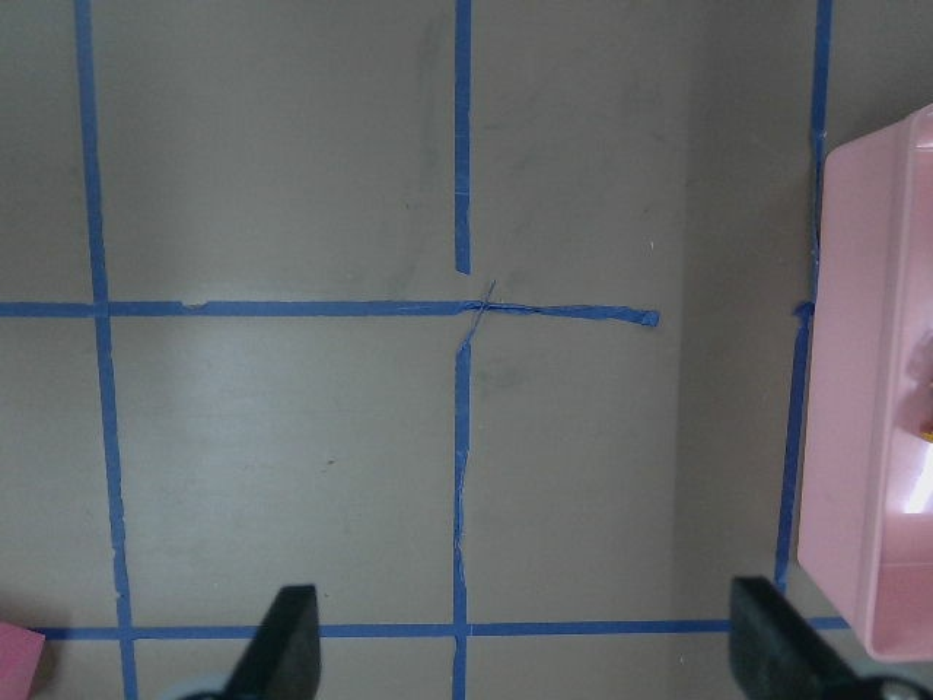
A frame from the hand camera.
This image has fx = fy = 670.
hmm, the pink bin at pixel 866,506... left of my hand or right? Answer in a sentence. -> To grasp the pink bin at pixel 866,506, the jaws have to slide right.
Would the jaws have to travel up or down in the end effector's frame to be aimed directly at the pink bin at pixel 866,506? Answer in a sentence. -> For pointing at the pink bin at pixel 866,506, the required vertical shift in the gripper frame is down.
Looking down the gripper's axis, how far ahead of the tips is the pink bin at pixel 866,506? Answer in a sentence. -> In the pointing direction, the distance still to close between the jaws and the pink bin at pixel 866,506 is 235 mm.
